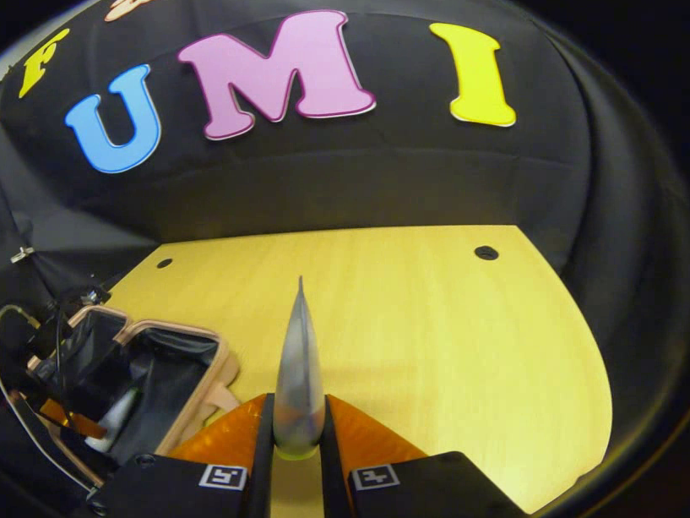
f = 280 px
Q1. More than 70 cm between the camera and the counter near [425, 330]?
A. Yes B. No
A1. B. No

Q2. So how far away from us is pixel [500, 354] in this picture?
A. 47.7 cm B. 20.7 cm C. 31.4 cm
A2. C. 31.4 cm

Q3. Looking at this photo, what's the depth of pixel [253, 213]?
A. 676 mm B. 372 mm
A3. A. 676 mm

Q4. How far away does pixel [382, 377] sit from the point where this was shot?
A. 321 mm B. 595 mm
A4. A. 321 mm

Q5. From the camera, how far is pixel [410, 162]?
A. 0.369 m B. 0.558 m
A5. B. 0.558 m

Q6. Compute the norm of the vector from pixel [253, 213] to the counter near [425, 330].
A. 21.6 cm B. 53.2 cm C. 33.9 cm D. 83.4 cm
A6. B. 53.2 cm

